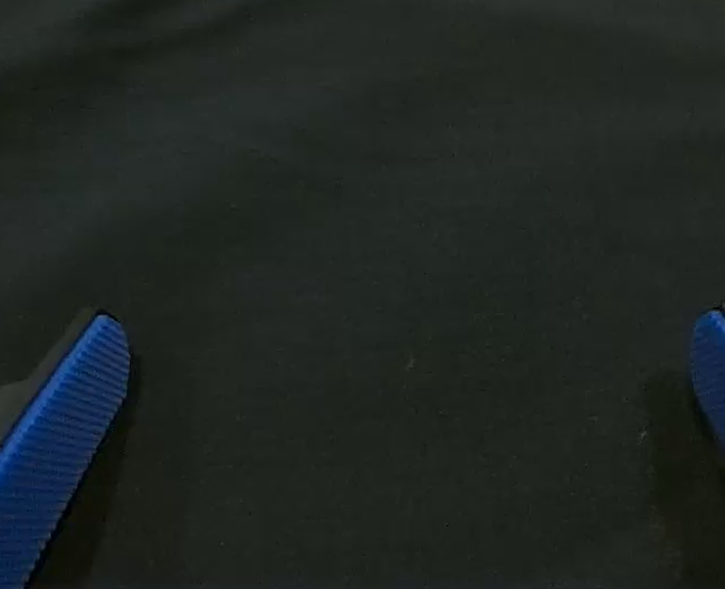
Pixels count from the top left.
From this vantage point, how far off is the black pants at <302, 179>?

The camera is 13.8 cm from the black pants at <302, 179>.

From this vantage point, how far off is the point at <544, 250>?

The camera is 13.4 cm from the point at <544, 250>.

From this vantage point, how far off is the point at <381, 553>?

The camera is 10.0 cm from the point at <381, 553>.

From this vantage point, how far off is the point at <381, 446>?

The camera is 11.0 cm from the point at <381, 446>.

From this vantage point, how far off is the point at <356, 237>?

The camera is 13.2 cm from the point at <356, 237>.

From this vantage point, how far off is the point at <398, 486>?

The camera is 10.7 cm from the point at <398, 486>.

